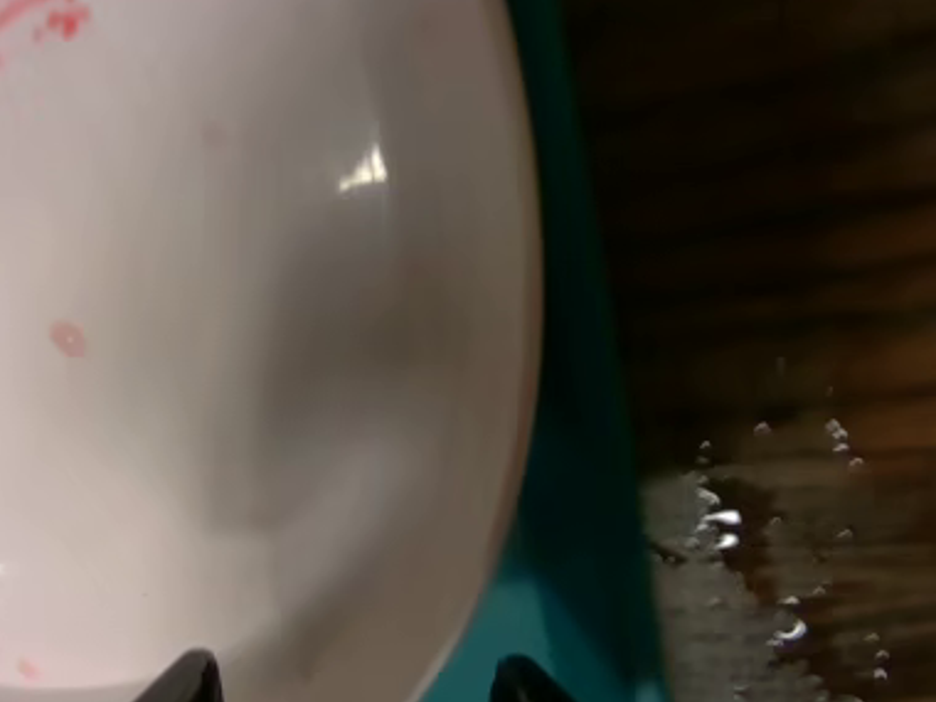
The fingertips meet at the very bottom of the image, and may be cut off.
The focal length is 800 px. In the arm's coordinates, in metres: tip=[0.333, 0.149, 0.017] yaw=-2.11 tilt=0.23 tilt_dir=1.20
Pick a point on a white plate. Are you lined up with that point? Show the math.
White plate: pixel (131, 439)
Spot straight below the gripper: (382, 593)
Error right in the picture ≈ -0.038 m
Error up in the picture ≈ 0.018 m
Picture right, in the arm's axes = (cos(yaw), sin(yaw)) = (cos(-2.11), sin(-2.11)) = (-0.513, -0.858)
Picture up, in the arm's axes = (-sin(yaw), cos(yaw)) = (0.858, -0.513)
Move = error right × picture right + error up × picture up = -0.038 × (-0.513, -0.858) + 0.018 × (0.858, -0.513) = (0.035, 0.023) m
New position = tip + move = (0.333, 0.149) + (0.035, 0.023) = (0.368, 0.172) m
Length of the move = √(0.035² + 0.023²) = 0.042 m
Lined up (within 0.02 m)? 0.042 ≥ 0.02, so no
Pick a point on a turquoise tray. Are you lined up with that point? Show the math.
Turquoise tray: pixel (565, 614)
Spot straight below the gripper: (382, 593)
Error right in the picture ≈ 0.025 m
Error up in the picture ≈ -0.003 m
Picture right, in the arm's axes = (cos(yaw), sin(yaw)) = (cos(-2.11), sin(-2.11)) = (-0.513, -0.858)
Picture up, in the arm's axes = (-sin(yaw), cos(yaw)) = (0.858, -0.513)
Move = error right × picture right + error up × picture up = 0.025 × (-0.513, -0.858) + (-0.003) × (0.858, -0.513) = (-0.015, -0.020) m
New position = tip + move = (0.333, 0.149) + (-0.015, -0.020) = (0.318, 0.129) m
Length of the move = √((-0.015)² + (-0.020)²) = 0.025 m
Lined up (within 0.02 m)? 0.025 ≥ 0.02, so no
